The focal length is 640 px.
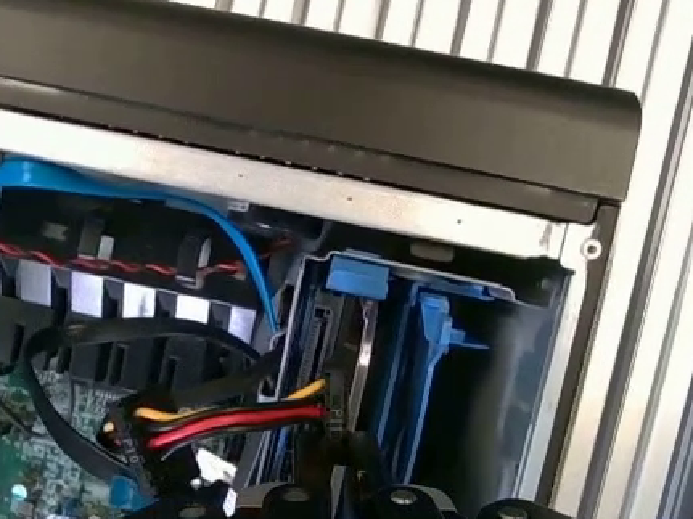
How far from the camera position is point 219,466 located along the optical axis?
0.26 metres

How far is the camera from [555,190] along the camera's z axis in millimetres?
162

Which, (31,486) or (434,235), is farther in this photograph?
(31,486)

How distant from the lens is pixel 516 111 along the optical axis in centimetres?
16.1

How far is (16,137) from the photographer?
0.16m

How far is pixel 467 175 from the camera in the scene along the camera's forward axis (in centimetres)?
16.1

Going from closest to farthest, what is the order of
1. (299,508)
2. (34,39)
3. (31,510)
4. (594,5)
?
(299,508) → (34,39) → (31,510) → (594,5)

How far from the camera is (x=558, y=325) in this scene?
0.17 metres

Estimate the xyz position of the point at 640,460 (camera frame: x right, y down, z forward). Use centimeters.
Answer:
(15.4, 10.6, 34.3)

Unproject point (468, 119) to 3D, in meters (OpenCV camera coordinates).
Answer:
(0.030, -0.034, 0.160)

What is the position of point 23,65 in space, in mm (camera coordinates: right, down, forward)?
(-83, -50, 156)

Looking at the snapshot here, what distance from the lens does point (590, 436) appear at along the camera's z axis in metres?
0.34

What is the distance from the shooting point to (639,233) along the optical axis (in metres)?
0.34

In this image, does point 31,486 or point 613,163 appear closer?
point 613,163

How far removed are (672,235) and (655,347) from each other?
0.193ft

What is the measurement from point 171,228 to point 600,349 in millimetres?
235

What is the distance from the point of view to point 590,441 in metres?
0.34

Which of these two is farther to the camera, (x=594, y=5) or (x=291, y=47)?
(x=594, y=5)

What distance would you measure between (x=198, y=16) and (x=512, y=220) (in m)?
0.10

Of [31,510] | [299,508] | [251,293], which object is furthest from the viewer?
[31,510]

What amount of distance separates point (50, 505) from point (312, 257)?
0.23 metres

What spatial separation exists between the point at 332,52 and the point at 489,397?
0.12m

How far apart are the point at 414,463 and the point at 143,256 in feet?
0.38
